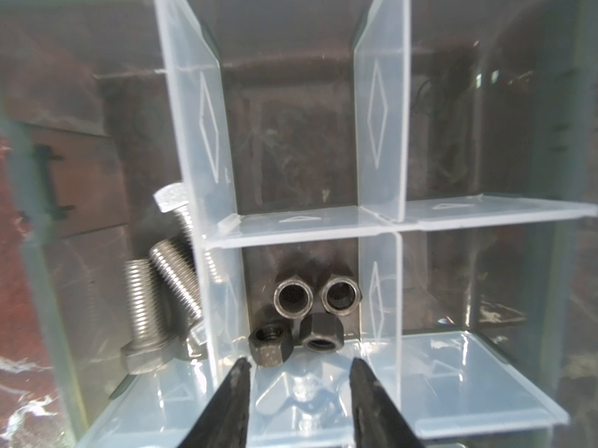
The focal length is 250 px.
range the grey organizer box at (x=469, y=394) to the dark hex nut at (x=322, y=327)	66 mm
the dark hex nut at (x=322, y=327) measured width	23 mm
